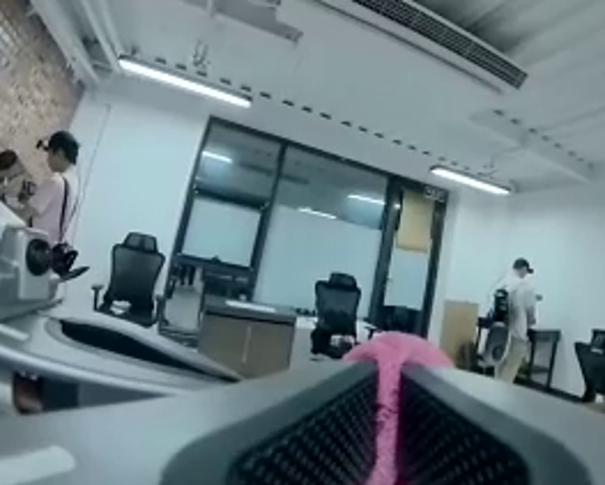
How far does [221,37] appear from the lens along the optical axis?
2717mm

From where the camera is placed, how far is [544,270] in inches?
142.64

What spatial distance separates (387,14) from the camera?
1.827 m

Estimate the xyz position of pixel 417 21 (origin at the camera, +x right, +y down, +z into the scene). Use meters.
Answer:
(0.693, -1.396, 1.832)

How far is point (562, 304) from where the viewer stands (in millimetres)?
3328

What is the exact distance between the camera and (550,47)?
5.902ft

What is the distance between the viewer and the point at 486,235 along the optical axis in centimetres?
421.8

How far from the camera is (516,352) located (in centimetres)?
306.9

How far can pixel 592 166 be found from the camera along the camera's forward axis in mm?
3167

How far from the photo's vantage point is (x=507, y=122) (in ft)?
9.498
